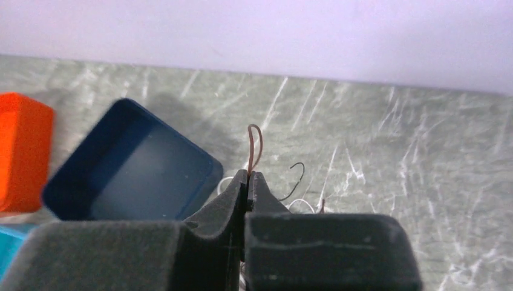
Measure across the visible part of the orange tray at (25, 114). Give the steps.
True span: about 17.6 cm
Edge pixels: (26, 97), (26, 211)
Apparent span = 211 - 97 = 114 px
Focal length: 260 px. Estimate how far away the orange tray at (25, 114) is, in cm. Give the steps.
Distance = focal length * true span / apparent span = 260 * 17.6 / 114 = 40.1 cm
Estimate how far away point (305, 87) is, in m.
0.41
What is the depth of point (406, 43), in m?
0.31
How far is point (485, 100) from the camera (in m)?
0.37
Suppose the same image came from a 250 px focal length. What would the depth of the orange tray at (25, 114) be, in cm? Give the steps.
Distance = focal length * true span / apparent span = 250 * 17.6 / 114 = 38.6 cm
